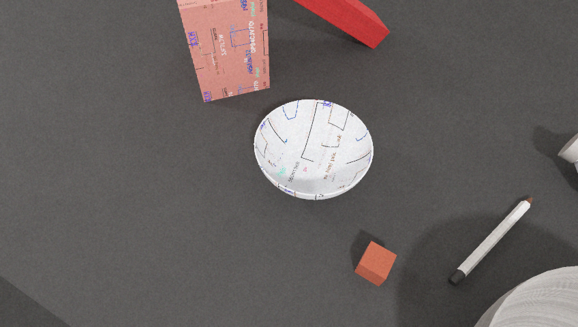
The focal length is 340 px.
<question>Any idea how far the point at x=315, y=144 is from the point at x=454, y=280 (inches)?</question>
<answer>7.0</answer>
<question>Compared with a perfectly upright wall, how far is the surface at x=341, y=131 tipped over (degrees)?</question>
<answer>32</answer>
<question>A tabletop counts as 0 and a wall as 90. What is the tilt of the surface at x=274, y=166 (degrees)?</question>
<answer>50</answer>
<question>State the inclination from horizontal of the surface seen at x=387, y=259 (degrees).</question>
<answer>0</answer>
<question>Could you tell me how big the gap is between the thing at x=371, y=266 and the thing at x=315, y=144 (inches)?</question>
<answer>1.8</answer>
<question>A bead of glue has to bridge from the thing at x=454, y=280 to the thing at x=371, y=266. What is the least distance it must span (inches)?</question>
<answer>1.9</answer>
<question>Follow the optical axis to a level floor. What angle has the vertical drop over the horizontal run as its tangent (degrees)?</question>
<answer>57</answer>
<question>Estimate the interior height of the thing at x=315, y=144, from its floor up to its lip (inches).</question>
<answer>1.7</answer>
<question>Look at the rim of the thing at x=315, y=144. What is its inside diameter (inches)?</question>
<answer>4.1</answer>
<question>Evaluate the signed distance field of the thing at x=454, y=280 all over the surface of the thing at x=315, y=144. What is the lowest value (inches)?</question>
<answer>4.4</answer>
